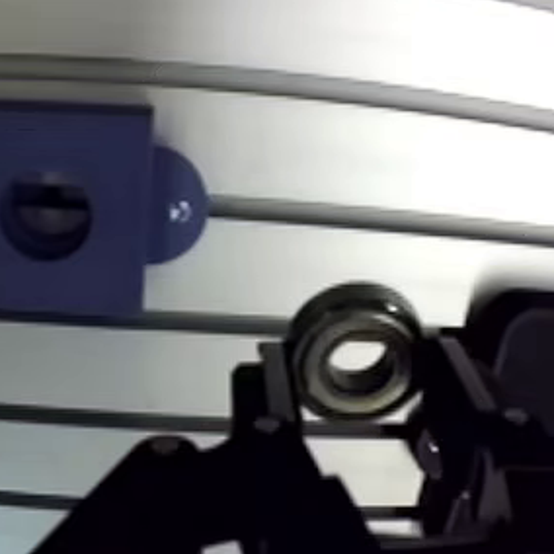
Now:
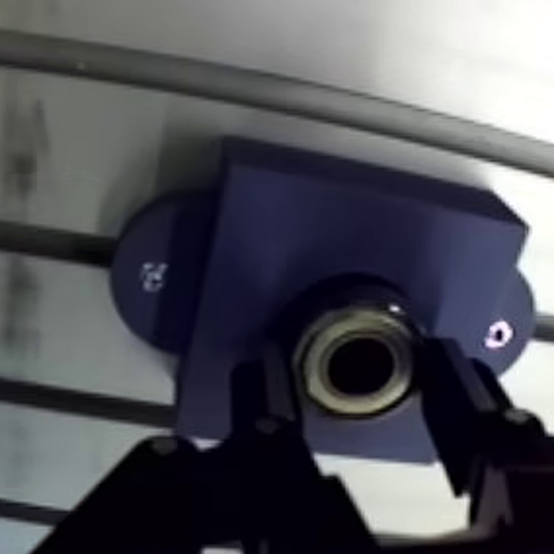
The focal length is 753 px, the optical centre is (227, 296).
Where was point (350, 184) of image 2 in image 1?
[22, 110]
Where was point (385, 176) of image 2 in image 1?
[60, 105]
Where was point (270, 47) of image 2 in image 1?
out of view
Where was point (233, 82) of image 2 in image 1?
out of view
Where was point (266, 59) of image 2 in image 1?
out of view
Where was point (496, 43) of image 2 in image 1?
[132, 0]
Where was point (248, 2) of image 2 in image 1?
out of view
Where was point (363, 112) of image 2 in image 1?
[53, 68]
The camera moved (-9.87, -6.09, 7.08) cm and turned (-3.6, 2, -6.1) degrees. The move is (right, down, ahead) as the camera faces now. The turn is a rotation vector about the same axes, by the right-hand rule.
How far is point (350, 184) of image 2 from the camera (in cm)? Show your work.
In image 1: (22, 110)
Lens distortion: too large to triangulate
Depth by eye ≈ 16.8 cm
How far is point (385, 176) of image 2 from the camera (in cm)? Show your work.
In image 1: (60, 105)
Lens distortion: too large to triangulate
Depth by eye ≈ 18.0 cm
